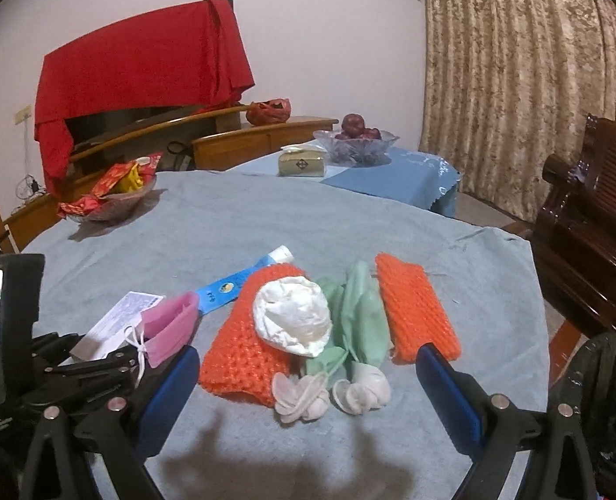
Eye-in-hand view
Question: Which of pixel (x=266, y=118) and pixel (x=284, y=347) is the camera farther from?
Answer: Pixel (x=266, y=118), I'd say.

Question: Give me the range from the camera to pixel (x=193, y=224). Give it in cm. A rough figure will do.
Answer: It's roughly 48cm from the lens.

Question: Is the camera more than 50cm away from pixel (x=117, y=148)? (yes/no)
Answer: Yes

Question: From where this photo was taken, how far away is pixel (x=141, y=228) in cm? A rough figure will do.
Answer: Looks like 49cm.

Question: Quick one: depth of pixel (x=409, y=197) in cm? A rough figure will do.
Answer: I'd say 55cm.

